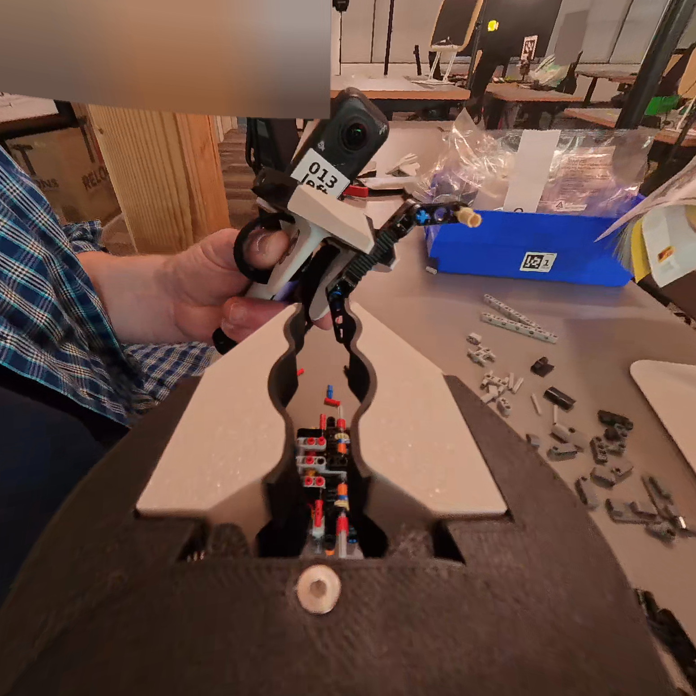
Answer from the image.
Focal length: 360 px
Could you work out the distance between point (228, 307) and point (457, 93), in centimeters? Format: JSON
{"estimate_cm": 195.5}
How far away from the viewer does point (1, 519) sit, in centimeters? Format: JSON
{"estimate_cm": 18.7}
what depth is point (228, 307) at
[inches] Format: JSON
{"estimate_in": 9.1}
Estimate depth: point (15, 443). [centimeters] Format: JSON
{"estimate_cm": 20.1}
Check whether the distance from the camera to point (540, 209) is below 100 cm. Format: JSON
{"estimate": true}
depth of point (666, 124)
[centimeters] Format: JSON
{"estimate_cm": 209.1}
